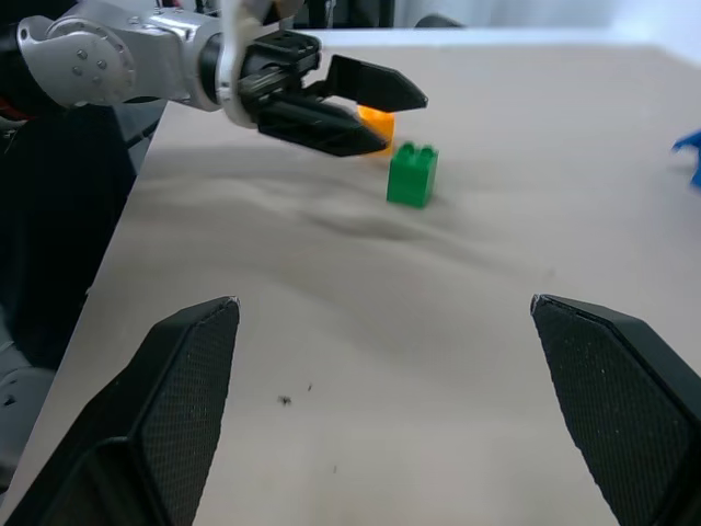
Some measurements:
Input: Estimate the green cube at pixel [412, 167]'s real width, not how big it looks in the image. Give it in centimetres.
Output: 3.4 cm
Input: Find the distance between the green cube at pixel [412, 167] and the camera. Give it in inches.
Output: 13.0 in
